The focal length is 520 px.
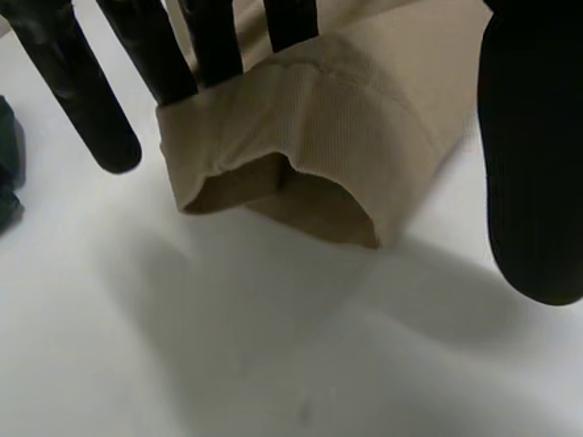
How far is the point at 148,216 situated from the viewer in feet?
0.702

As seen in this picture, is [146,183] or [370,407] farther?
[146,183]

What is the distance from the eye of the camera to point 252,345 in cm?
14.7

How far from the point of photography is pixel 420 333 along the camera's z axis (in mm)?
129

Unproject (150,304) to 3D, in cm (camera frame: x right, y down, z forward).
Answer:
(-4.8, 3.0, 17.6)

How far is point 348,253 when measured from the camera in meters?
0.156

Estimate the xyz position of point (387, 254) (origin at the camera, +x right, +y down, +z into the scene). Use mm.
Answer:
(28, 11, 148)

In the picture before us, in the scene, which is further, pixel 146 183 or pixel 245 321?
pixel 146 183

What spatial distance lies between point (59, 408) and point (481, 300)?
132mm

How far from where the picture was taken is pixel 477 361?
0.119 meters

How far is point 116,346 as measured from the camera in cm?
17.0

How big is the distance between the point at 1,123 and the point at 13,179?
5.5 cm

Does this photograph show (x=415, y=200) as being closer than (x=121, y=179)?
Yes

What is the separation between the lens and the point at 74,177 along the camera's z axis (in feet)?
0.867

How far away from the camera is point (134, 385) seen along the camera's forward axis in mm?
155

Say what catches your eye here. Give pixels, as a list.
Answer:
- leg cuff (294, 148)

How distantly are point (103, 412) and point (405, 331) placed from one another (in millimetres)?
94
